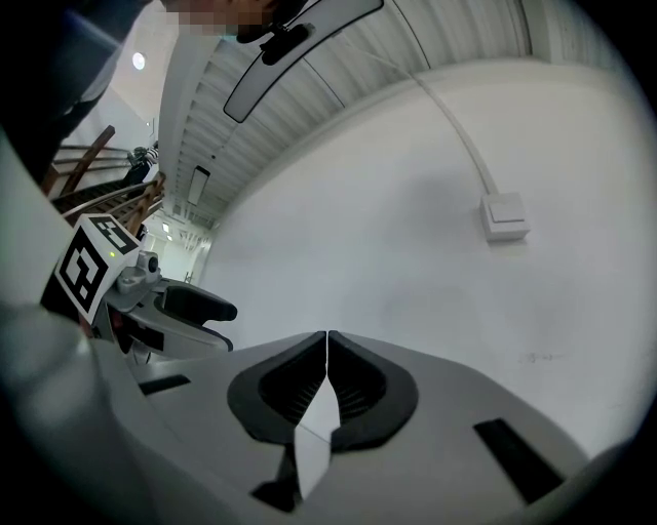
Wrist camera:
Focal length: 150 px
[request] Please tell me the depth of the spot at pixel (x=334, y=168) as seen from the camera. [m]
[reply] 0.688
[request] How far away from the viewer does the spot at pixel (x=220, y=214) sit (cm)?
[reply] 318.6
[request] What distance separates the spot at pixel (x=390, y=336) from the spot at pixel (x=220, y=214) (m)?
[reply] 4.066
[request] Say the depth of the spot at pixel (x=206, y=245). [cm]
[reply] 277.6
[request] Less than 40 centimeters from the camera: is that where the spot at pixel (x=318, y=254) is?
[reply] no
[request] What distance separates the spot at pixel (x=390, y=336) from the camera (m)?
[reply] 0.305
